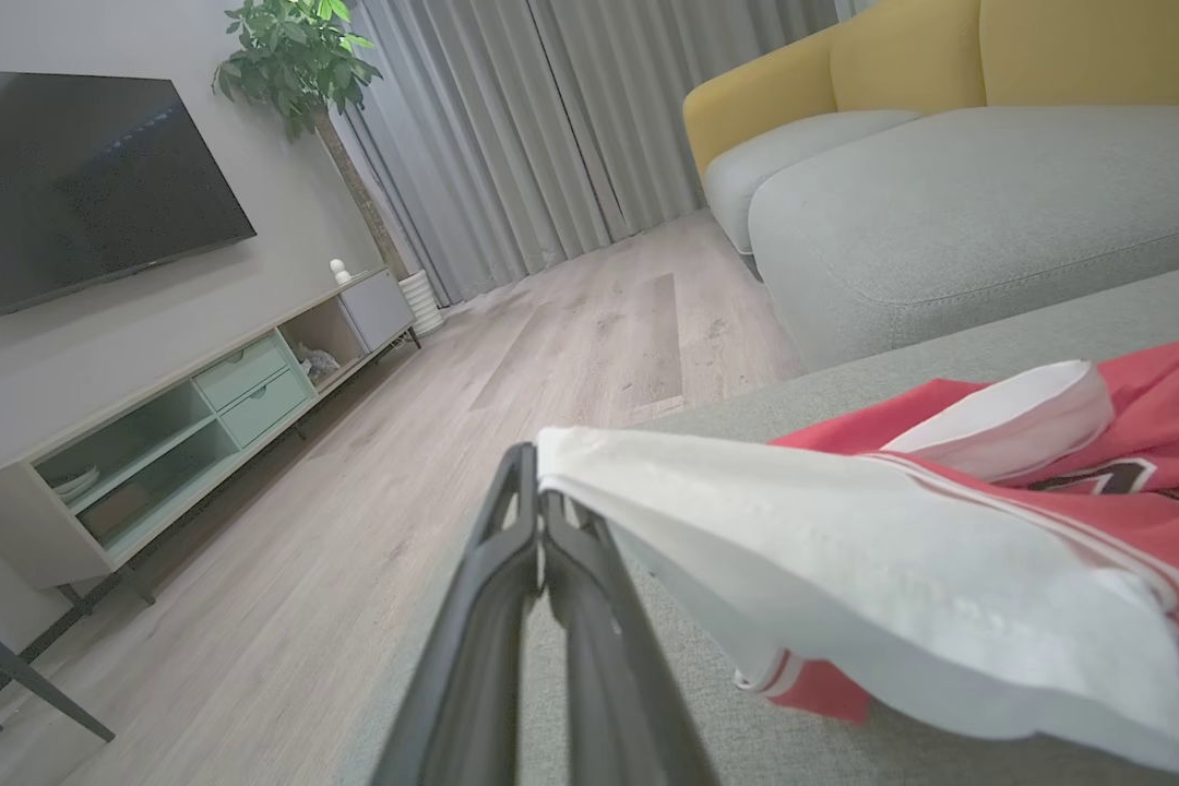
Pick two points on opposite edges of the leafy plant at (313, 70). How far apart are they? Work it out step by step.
True size: about 78.5 cm
Opposite edges: (216, 70), (378, 70)
Size in the image = 378 - 216 = 162 px
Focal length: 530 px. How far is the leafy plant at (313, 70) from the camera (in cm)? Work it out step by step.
Depth = focal length * true size / size in the image = 530 * 78.5 / 162 = 256.8 cm
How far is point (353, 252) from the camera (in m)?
3.243
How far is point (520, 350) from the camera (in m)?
2.181
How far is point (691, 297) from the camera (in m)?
1.914
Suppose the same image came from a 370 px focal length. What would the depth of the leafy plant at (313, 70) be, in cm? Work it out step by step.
Depth = focal length * true size / size in the image = 370 * 78.5 / 162 = 179.3 cm
